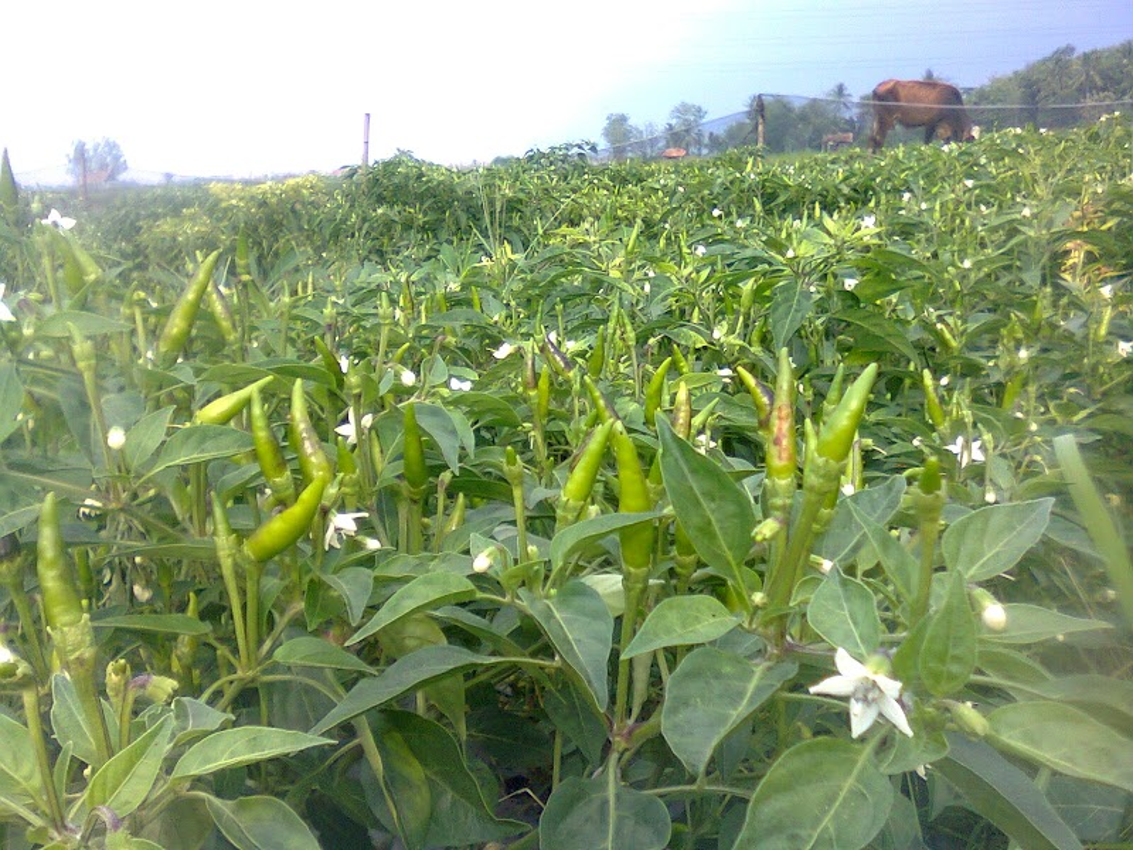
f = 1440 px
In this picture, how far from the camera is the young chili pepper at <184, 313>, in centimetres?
51.2 centimetres.

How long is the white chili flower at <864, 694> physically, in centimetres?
2.4 centimetres.

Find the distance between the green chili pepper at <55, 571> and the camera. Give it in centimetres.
34.8 centimetres.

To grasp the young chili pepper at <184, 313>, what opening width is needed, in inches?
0.4 inches.

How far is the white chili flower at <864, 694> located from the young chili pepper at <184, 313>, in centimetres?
28.4 centimetres.

